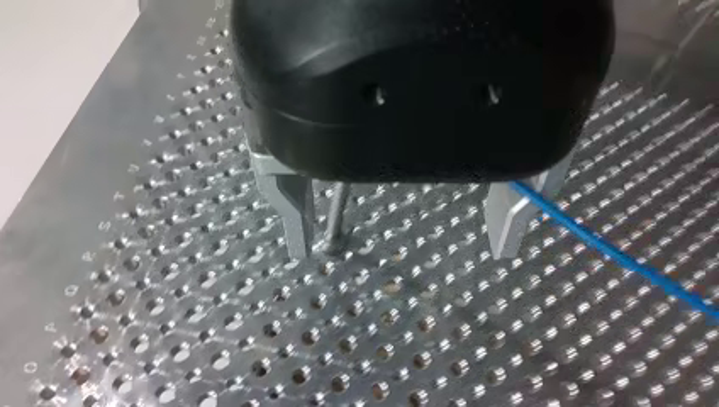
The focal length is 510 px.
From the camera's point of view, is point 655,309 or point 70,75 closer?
point 655,309

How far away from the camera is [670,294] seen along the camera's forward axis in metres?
0.316

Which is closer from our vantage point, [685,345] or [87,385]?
[87,385]

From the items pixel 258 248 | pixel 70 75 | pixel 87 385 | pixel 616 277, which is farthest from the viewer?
pixel 70 75

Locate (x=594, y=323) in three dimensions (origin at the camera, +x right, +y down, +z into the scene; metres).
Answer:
(0.132, 0.060, 0.298)

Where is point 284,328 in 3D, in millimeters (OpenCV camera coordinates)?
(-43, 57, 270)

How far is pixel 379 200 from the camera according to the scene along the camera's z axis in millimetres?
320

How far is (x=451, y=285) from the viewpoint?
29.7 centimetres

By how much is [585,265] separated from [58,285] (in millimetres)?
297

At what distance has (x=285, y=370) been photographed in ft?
0.850

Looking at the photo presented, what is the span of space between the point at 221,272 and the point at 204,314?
0.025 metres

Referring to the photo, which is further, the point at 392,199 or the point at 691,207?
the point at 691,207

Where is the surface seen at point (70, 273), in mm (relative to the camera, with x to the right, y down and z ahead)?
(-153, 28, 268)

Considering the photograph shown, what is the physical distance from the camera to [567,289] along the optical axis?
30.8 centimetres

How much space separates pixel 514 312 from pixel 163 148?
0.231m

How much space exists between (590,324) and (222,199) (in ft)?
0.742

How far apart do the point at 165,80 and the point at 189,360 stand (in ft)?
0.626

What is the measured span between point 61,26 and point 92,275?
203 mm

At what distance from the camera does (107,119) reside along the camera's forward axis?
1.054ft

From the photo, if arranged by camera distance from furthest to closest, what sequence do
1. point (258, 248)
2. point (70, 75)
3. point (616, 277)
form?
point (70, 75) → point (616, 277) → point (258, 248)

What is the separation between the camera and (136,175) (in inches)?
11.95

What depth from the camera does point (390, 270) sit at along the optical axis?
0.971ft

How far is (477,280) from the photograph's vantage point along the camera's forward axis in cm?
30.1
